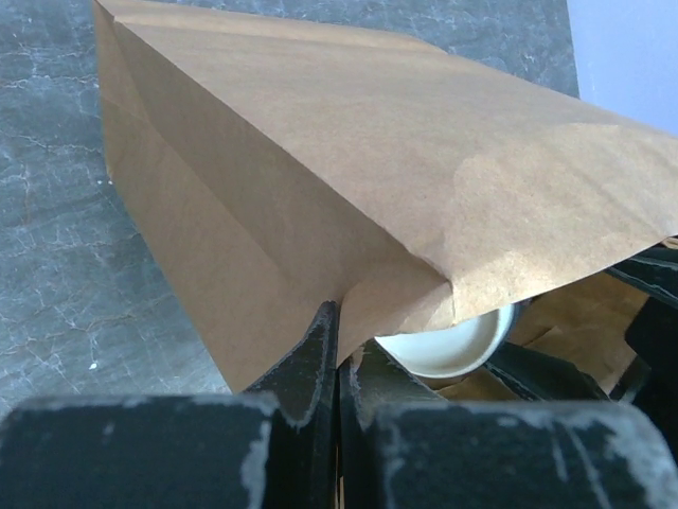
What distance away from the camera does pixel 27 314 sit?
0.30m

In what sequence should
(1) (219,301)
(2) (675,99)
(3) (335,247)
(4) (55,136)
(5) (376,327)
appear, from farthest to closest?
(2) (675,99), (4) (55,136), (1) (219,301), (3) (335,247), (5) (376,327)

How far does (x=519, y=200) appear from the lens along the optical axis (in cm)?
12.2

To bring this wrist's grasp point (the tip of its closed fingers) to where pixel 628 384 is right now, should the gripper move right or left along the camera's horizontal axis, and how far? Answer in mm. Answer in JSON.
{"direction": "right", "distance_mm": 136}

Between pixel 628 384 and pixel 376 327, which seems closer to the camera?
pixel 376 327

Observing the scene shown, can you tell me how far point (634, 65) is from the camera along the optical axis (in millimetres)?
702

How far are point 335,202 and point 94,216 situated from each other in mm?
276

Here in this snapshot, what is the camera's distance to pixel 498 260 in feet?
0.33

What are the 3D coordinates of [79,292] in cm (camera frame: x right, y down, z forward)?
(-18.2, 2.6, 32.1)

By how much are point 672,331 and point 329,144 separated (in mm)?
173

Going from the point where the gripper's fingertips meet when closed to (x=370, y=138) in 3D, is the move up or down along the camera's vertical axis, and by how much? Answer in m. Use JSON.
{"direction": "up", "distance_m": 0.055}

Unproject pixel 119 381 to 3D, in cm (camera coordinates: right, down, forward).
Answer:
(-15.9, 9.1, 33.0)

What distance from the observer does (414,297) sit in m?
0.10

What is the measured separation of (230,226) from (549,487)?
0.497 feet

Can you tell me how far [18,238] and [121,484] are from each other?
34.0 cm

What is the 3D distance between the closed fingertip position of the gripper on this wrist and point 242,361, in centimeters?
5.1

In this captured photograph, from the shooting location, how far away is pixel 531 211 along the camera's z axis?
120 millimetres

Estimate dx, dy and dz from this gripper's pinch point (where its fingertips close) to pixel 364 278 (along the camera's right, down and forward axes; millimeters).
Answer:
(6, -13, -35)

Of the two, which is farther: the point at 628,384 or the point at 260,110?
the point at 628,384

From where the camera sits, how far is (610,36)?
2.376 ft

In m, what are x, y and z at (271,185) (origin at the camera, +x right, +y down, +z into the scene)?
(-0.020, -0.021, 0.139)

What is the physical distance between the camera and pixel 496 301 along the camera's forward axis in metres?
0.10

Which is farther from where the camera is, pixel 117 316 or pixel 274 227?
pixel 117 316

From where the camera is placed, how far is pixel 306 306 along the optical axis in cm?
13.8

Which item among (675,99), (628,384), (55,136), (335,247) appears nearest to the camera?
(335,247)

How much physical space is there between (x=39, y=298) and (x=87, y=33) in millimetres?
196
